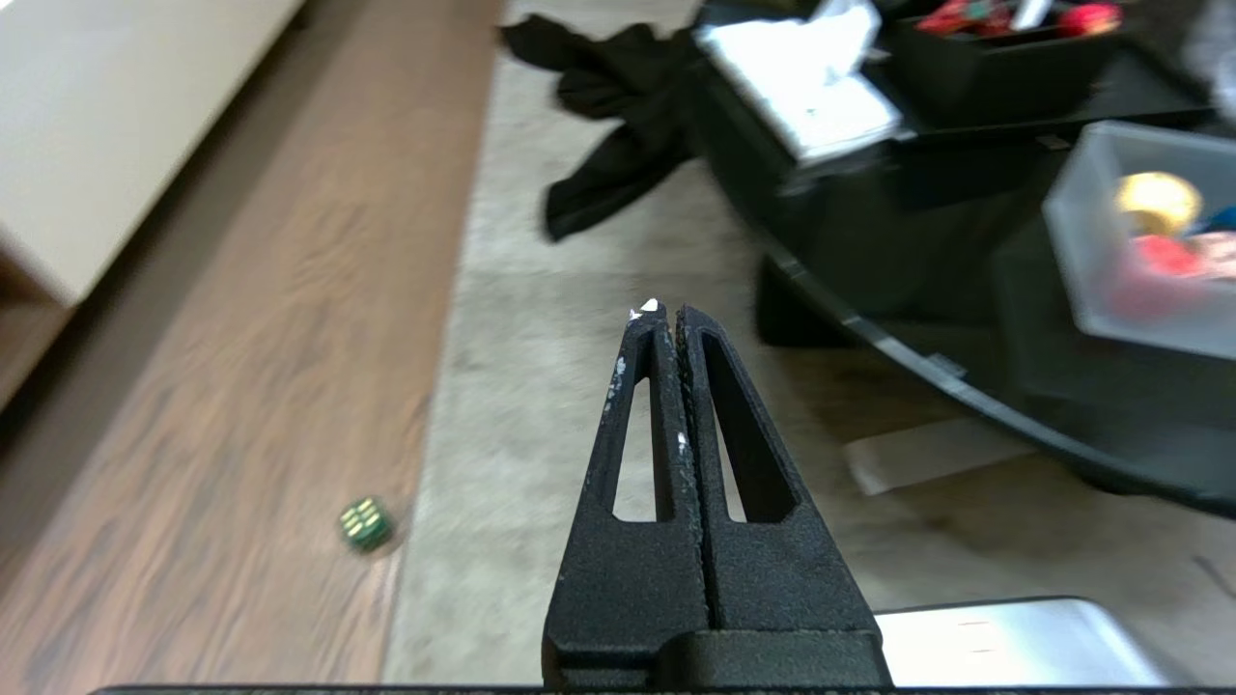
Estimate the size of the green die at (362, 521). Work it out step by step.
Physical span ≈ 6.2 cm
Opposite edges: (350, 504), (380, 546)
Span in the image = √((380 − 350)² + (546 − 504)²) = 52 px
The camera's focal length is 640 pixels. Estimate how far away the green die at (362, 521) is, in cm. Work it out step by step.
Depth = focal length × physical span / span in the image = 640 × 6.2 / 52 = 76.3 cm
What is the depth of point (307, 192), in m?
1.135
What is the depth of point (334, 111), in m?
1.272
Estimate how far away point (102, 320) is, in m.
0.960
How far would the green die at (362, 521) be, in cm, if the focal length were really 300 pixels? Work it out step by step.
Depth = focal length × physical span / span in the image = 300 × 6.2 / 52 = 35.8 cm
